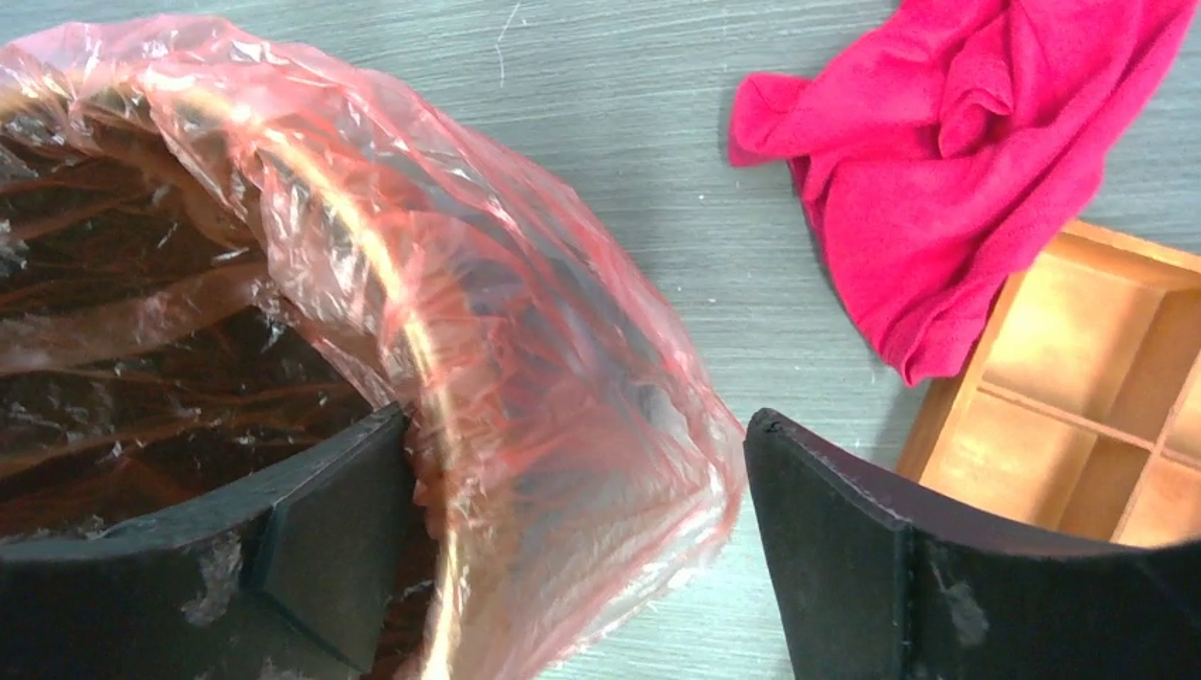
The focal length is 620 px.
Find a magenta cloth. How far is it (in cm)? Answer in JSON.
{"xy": [943, 138], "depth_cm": 31.8}
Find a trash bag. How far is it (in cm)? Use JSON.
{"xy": [293, 261], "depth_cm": 14.1}
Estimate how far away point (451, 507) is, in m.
0.129
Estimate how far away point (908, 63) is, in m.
0.331
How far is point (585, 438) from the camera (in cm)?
16.4
